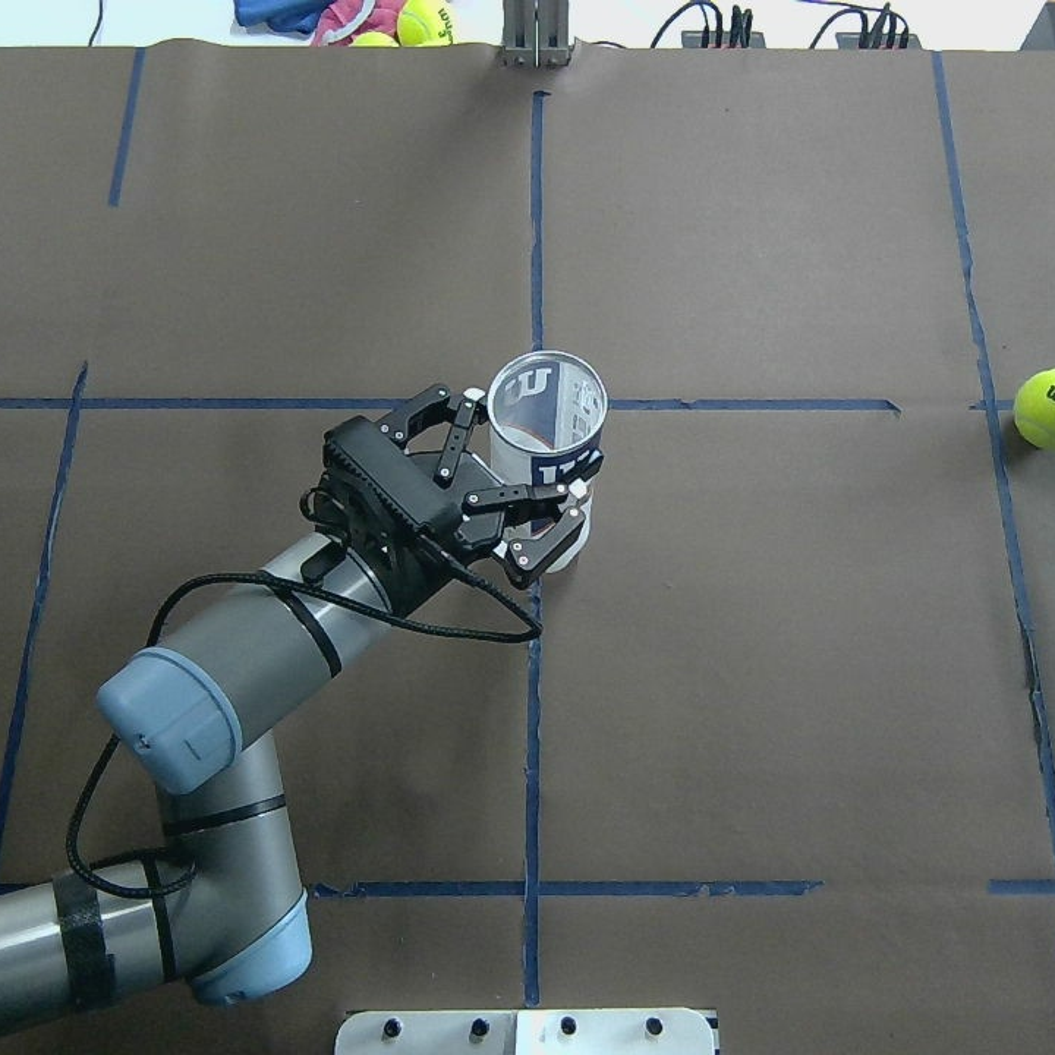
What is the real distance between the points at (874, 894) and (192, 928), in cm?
47.7
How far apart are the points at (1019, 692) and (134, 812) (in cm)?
69.0
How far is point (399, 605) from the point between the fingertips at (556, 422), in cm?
17.6
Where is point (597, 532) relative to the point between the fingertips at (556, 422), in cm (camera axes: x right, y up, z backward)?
3.4, -7.5, -16.5
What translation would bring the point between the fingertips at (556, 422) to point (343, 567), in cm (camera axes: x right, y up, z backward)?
-11.9, -9.3, 11.7
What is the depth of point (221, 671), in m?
0.534
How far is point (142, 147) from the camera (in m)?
0.984
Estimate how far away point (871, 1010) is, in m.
0.732
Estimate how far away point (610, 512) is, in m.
0.863
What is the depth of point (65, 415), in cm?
89.3
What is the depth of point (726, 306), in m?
0.933
